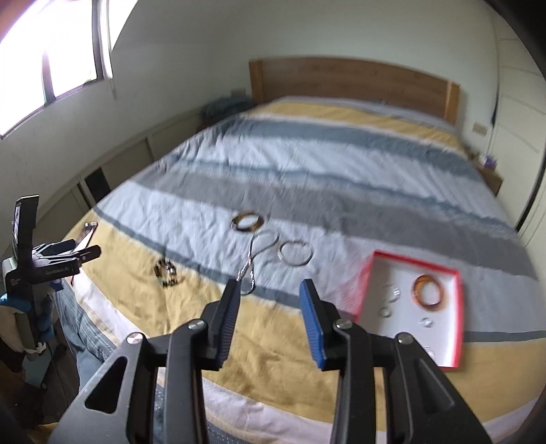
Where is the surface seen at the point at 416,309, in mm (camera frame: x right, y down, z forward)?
(270, 146, 299)

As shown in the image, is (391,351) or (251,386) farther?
(251,386)

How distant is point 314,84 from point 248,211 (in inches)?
59.44

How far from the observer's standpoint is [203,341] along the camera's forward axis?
0.068 meters

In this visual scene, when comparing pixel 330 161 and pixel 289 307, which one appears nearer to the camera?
pixel 289 307

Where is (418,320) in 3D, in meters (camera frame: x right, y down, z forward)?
(0.266, 0.163, 0.282)

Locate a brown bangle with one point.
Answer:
(248, 221)

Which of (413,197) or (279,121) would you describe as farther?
(279,121)

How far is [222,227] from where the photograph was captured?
506 millimetres

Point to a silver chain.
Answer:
(249, 257)

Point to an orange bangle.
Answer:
(429, 293)

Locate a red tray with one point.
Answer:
[456, 321]

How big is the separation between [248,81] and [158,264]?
1.904 metres

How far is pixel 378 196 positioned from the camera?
55.1cm

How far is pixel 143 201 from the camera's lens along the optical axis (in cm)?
61.8

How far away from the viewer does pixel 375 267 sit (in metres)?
0.380

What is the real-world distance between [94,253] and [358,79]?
1854mm

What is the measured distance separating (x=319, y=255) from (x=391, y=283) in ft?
0.525

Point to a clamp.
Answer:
[32, 266]

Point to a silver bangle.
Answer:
[295,252]

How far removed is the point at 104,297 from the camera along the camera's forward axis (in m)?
0.359

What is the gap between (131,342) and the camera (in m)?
0.058

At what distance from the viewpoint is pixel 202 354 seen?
0.202 ft
